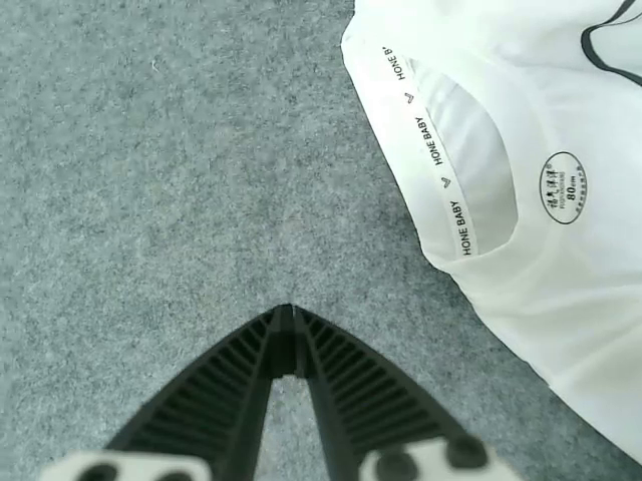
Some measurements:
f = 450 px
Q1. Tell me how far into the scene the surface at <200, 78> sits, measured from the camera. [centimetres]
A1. approx. 27.5 cm

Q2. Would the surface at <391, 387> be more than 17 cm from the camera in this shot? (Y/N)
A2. N

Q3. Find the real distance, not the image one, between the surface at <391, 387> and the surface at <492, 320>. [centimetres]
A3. approx. 13.1 cm

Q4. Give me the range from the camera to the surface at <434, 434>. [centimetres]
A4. approx. 8.3 cm

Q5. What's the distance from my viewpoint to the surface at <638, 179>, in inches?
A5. approx. 7.9 in

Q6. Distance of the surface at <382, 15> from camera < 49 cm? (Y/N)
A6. Y

